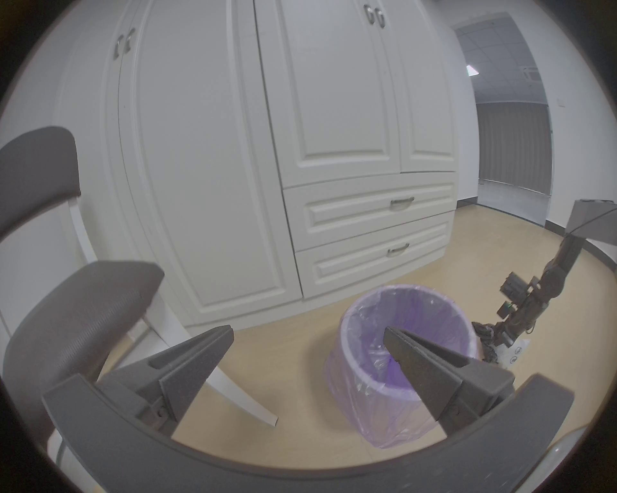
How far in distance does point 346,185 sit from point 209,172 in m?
0.36

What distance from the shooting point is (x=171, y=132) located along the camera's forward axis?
0.28 metres

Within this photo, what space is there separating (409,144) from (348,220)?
35.0cm

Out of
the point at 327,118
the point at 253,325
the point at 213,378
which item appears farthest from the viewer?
the point at 253,325

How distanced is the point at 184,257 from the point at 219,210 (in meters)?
0.17

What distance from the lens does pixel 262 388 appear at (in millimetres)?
361

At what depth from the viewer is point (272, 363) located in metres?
0.43

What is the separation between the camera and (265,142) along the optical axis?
35.5cm

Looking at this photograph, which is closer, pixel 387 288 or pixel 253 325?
pixel 387 288

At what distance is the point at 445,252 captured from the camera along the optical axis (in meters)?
0.80

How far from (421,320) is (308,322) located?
0.38 m

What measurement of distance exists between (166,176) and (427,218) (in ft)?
2.93

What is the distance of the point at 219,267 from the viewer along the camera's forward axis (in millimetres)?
444

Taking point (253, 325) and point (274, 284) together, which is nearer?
point (274, 284)

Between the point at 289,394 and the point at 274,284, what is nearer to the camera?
the point at 289,394

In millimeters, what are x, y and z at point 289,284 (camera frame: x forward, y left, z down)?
(531, 60, 122)

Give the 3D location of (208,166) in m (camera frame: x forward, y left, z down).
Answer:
(0.339, 0.238, -0.194)

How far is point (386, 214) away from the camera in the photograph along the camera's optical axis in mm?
531

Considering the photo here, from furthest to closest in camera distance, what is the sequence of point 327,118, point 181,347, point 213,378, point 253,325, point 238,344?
point 253,325 > point 238,344 > point 327,118 > point 213,378 > point 181,347

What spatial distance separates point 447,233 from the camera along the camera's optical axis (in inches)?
26.86

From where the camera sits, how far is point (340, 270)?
56.9 cm

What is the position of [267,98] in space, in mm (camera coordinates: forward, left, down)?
(311, 97, -357)

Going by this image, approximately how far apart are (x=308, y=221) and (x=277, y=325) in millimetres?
392
